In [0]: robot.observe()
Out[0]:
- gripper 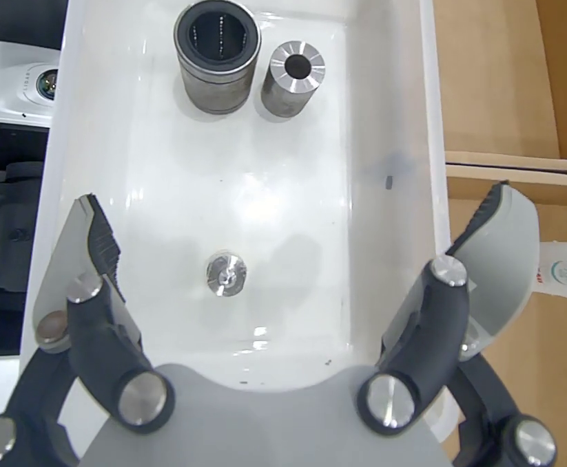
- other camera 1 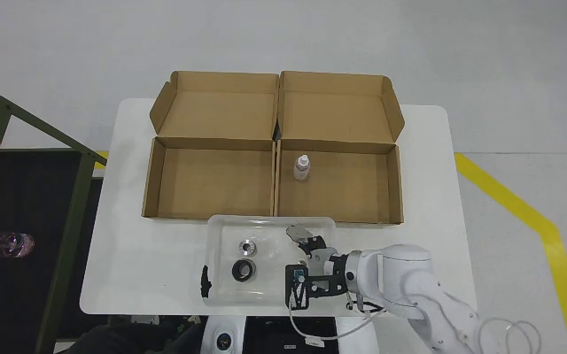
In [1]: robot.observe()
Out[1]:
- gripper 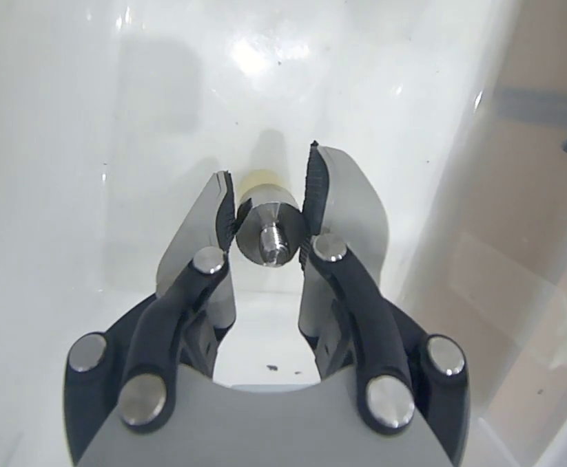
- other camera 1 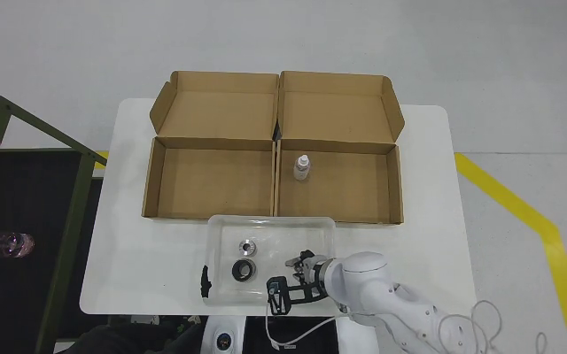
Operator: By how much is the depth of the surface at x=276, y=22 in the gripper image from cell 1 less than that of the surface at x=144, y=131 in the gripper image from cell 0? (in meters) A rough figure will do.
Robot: 0.11 m.
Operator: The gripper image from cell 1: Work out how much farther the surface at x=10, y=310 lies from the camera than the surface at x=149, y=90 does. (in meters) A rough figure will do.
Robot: 0.04 m.
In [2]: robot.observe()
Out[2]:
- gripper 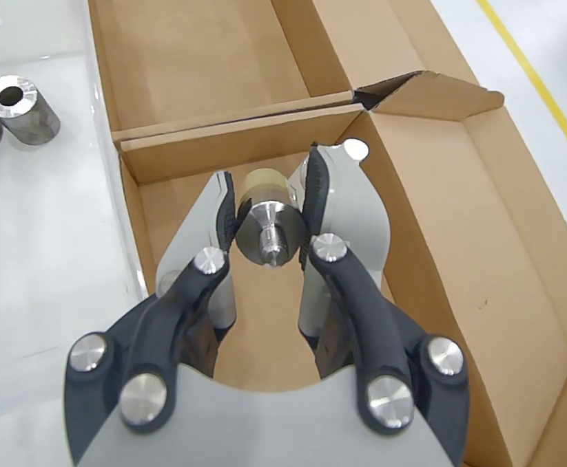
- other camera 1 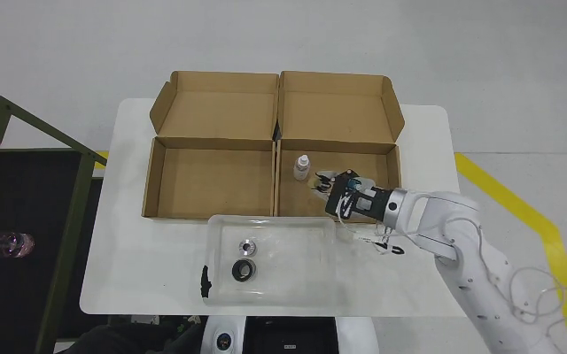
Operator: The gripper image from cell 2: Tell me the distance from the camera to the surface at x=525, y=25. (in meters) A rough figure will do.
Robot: 1.56 m.
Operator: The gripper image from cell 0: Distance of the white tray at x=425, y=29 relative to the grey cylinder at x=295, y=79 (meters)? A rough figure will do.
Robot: 0.08 m.
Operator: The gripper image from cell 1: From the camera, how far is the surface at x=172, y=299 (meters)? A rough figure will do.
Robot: 0.08 m.
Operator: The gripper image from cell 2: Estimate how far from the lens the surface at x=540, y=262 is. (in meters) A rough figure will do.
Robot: 0.40 m.
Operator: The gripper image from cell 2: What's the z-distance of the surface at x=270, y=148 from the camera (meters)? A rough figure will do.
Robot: 0.31 m.
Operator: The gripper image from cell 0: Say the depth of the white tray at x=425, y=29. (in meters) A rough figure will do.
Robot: 0.17 m.
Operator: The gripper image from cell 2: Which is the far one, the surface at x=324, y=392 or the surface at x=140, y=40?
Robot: The surface at x=140, y=40.
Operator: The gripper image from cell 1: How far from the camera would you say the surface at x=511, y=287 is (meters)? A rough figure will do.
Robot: 0.15 m.
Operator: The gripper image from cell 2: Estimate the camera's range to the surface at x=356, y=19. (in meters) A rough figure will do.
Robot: 0.34 m.
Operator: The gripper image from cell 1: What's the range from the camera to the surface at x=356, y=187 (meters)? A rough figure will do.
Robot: 0.10 m.
